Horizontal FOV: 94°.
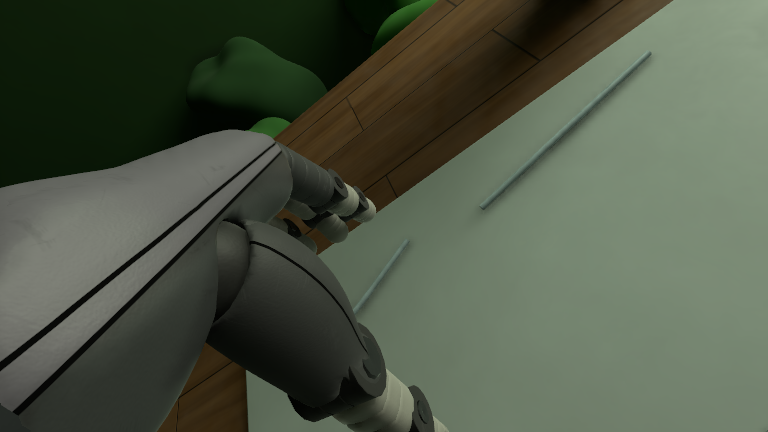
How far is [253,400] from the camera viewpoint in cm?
38.3

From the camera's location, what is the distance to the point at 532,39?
1.431ft

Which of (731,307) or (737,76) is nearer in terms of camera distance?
(731,307)

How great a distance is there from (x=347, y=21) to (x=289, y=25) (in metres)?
0.23

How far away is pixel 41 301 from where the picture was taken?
0.139ft

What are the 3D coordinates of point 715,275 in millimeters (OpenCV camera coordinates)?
(211, 38, 229)

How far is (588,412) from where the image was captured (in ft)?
0.75

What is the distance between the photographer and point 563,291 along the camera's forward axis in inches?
10.70

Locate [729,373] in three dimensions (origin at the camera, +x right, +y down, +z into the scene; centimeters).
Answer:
(19.7, 9.0, 20.5)

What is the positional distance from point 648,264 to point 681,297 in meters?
0.03

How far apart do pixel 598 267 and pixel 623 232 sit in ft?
0.11

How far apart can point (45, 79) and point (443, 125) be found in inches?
62.24

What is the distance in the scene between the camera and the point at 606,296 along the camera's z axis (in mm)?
255

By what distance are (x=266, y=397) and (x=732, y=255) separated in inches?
16.08

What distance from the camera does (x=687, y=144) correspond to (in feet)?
0.90

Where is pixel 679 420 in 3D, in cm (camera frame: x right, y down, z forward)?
(16.9, 11.7, 20.7)

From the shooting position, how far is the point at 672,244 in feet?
0.82

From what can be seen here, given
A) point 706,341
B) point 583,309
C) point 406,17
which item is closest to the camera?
point 706,341

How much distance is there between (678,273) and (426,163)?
261 mm

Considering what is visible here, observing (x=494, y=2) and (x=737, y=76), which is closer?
(x=737, y=76)

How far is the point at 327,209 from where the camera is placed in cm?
16.8

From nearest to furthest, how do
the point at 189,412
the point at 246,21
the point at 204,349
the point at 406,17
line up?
the point at 189,412, the point at 204,349, the point at 406,17, the point at 246,21

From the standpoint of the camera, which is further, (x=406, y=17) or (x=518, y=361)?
(x=406, y=17)
